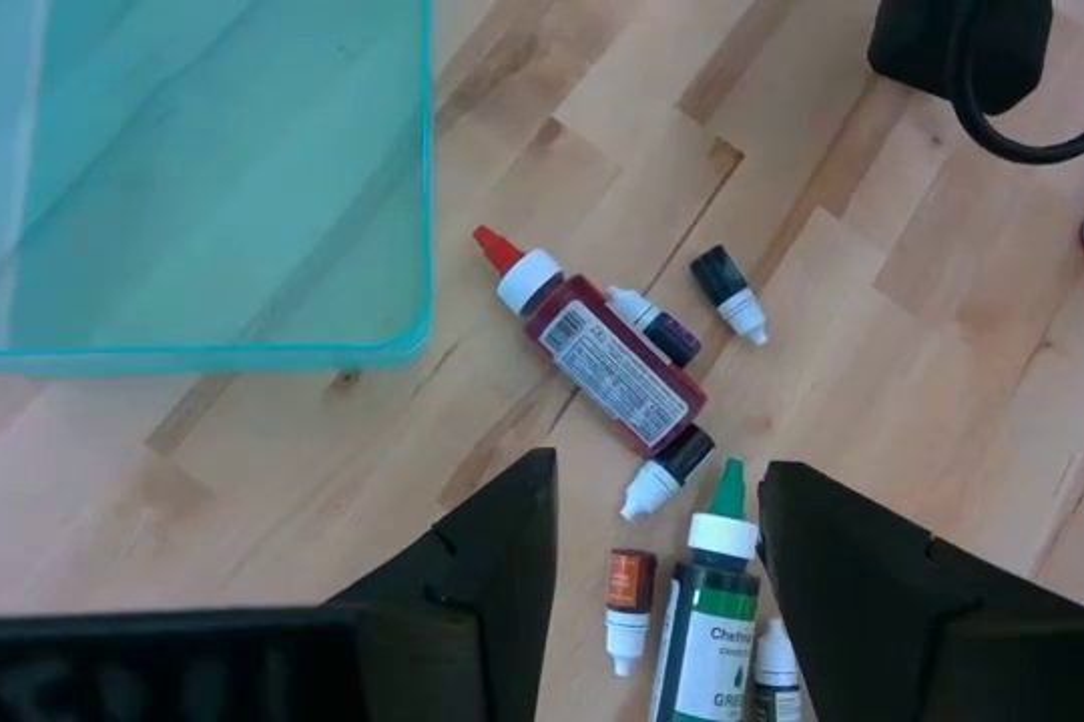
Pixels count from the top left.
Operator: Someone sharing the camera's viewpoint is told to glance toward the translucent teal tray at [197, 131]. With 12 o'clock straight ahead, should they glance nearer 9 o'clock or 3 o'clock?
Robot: 9 o'clock.
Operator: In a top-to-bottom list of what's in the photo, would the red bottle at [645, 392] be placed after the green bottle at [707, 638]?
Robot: No.
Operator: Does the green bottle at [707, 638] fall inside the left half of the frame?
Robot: No.
